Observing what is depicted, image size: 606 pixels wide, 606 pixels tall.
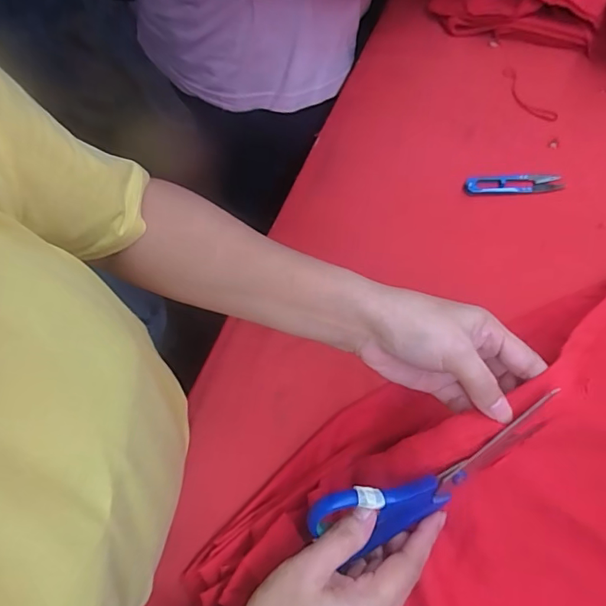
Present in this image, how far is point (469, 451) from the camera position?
296 millimetres

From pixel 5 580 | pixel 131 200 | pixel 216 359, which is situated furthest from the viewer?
pixel 216 359

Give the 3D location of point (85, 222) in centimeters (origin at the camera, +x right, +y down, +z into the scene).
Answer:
(-13.4, -5.0, 29.3)

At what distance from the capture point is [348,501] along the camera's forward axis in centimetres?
28.8

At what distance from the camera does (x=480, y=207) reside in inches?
20.08

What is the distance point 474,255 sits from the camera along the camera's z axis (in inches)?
19.51

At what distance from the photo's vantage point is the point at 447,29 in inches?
24.46

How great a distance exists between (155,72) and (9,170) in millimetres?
1187

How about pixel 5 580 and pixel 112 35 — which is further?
pixel 112 35

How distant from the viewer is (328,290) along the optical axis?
12.29 inches

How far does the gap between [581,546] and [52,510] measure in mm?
337

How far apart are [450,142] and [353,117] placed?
12.1cm

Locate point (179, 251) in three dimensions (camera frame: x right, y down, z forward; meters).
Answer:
(-0.090, -0.037, 0.345)

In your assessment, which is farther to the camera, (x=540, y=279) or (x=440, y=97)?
(x=440, y=97)

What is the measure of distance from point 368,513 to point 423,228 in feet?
1.055

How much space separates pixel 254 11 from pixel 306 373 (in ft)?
1.284

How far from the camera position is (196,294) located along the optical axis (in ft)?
1.172

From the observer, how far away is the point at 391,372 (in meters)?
0.321

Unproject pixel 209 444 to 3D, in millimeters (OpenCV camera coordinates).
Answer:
(-84, 127, 425)

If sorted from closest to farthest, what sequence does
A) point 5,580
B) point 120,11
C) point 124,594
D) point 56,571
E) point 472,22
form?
1. point 5,580
2. point 56,571
3. point 124,594
4. point 472,22
5. point 120,11

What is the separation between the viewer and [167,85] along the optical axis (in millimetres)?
1276

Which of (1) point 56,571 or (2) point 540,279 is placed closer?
(1) point 56,571

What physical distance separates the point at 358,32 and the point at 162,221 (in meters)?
0.442
